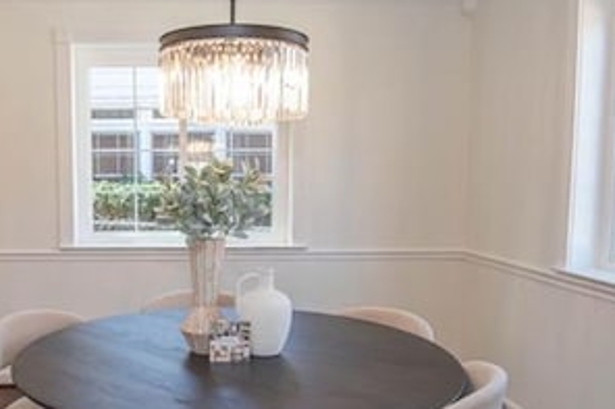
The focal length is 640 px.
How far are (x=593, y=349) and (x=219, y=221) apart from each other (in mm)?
1868

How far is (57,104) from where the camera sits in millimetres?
3711

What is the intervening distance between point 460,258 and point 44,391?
3051mm

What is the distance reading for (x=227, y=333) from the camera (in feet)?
6.84

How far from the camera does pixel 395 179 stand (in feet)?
13.6

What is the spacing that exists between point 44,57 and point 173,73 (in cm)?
187

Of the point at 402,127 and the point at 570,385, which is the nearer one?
the point at 570,385

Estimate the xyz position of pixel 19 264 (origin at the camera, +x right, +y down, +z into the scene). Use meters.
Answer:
(-1.77, 0.37, 3.73)

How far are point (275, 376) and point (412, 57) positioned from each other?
2709 millimetres

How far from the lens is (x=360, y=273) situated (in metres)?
4.13

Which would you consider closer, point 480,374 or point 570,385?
point 480,374

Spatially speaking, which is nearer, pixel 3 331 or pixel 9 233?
pixel 3 331

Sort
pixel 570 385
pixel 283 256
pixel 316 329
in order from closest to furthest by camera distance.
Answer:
pixel 316 329, pixel 570 385, pixel 283 256

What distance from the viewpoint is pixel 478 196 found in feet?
13.4

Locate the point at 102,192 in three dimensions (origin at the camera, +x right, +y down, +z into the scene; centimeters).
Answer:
(-130, -8, 393)

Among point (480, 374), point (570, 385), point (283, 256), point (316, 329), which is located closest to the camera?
point (480, 374)

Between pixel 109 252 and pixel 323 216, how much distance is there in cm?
134

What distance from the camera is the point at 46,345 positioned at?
2090 mm

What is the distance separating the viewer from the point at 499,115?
383 cm

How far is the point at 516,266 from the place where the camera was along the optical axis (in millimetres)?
3632

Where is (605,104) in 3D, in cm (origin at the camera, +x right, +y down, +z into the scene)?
(129, -43, 315)

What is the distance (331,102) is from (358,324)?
5.99 feet

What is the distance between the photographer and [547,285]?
3.36 metres
